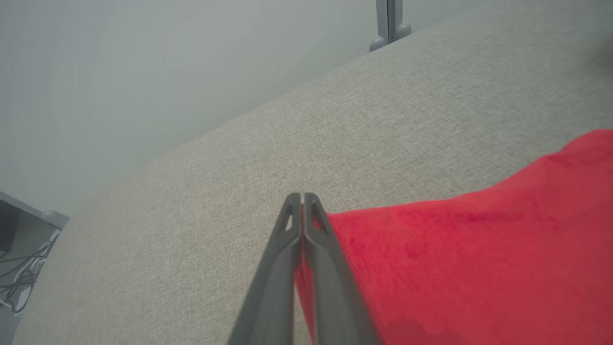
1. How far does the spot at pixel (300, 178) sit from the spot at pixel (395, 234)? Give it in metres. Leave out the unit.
0.085
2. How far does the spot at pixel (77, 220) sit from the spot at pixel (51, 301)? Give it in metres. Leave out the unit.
0.113
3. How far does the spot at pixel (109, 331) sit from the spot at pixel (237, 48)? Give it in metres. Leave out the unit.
0.486
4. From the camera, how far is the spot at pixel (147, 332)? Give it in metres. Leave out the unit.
0.156
